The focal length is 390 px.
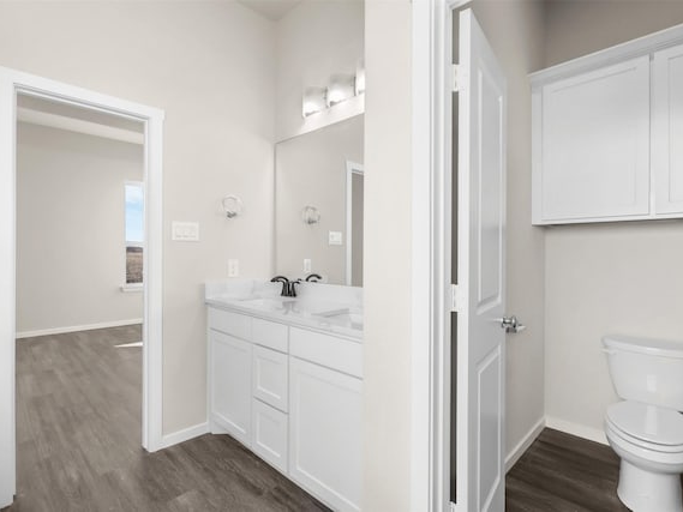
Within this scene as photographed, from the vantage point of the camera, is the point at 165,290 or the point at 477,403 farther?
the point at 165,290

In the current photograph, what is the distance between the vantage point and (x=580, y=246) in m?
2.47

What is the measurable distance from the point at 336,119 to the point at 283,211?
2.53 feet

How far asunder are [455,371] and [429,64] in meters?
0.99

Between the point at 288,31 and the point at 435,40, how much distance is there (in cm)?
201

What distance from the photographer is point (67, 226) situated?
5231 millimetres

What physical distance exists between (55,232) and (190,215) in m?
3.89

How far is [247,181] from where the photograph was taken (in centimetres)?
277

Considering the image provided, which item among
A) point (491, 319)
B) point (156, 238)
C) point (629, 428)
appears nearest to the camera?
point (491, 319)

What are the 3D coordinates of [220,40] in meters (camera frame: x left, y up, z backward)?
(0.81, 1.44, -2.61)

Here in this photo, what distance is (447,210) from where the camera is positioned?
121cm

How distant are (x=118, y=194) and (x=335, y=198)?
180 inches

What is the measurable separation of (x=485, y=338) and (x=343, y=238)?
1203 mm

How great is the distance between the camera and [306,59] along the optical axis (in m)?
2.69

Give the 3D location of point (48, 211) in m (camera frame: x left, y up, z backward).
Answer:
(3.81, 0.58, -5.07)

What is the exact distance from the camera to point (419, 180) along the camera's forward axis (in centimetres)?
121

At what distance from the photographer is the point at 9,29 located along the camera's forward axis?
179 centimetres

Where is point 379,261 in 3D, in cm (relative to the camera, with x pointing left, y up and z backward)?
(-13, -2, -137)

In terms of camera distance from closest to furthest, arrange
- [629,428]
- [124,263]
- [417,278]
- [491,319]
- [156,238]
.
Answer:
[417,278] < [491,319] < [629,428] < [156,238] < [124,263]

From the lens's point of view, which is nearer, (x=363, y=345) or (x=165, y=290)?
(x=363, y=345)

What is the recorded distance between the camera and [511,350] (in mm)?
2079

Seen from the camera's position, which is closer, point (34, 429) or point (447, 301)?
point (447, 301)

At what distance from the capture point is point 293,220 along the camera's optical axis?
279 centimetres
